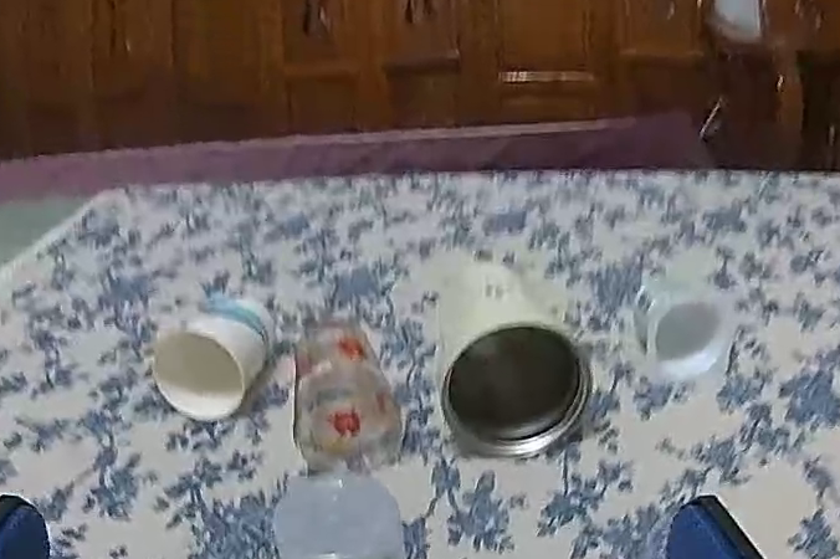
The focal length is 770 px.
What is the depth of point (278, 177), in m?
1.38
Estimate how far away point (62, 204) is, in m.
1.04
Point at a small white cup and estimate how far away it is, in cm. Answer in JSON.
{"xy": [213, 355], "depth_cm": 52.0}
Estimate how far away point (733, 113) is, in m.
1.12
